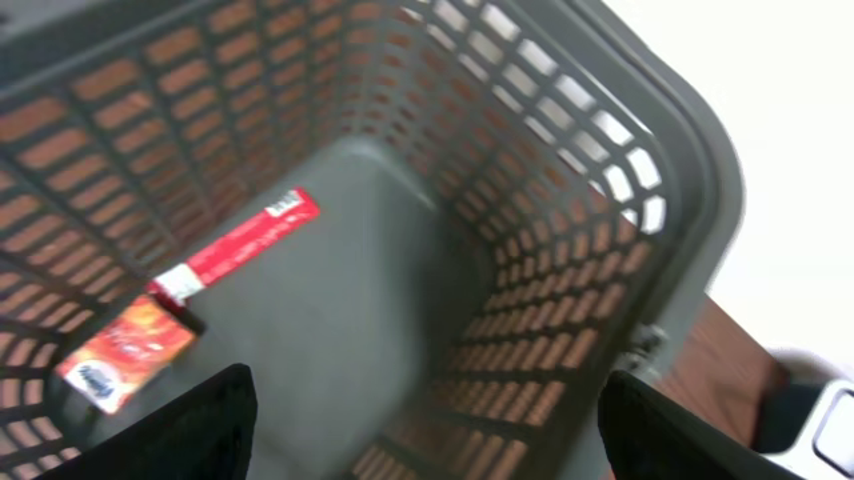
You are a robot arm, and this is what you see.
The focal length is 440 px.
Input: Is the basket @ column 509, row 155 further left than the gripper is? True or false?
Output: False
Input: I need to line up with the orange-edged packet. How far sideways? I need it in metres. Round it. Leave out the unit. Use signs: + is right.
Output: -0.23
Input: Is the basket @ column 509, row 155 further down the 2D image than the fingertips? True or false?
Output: False
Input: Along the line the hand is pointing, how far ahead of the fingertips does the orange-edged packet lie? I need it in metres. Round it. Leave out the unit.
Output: 0.17
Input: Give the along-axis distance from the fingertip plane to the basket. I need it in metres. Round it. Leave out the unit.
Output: 0.29
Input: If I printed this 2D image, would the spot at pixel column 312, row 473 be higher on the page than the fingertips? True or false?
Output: False
